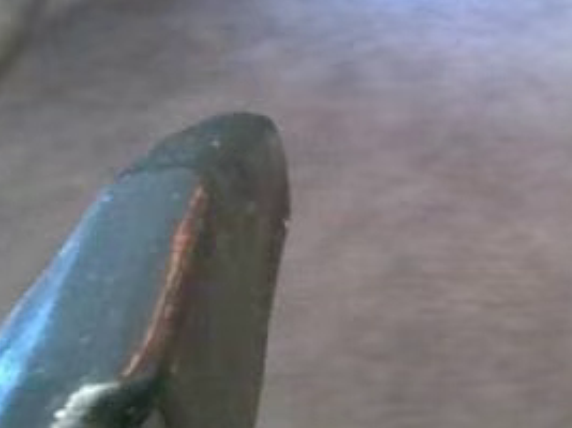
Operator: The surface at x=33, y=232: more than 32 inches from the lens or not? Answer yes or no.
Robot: no
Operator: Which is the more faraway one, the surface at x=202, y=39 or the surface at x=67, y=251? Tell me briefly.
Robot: The surface at x=202, y=39, by depth.
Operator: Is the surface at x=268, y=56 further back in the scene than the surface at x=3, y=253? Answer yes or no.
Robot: yes
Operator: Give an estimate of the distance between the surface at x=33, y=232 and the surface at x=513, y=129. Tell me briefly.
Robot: It comes to 8.1 inches.
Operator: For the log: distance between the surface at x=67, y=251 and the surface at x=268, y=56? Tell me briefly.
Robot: About 15.0 inches apart.
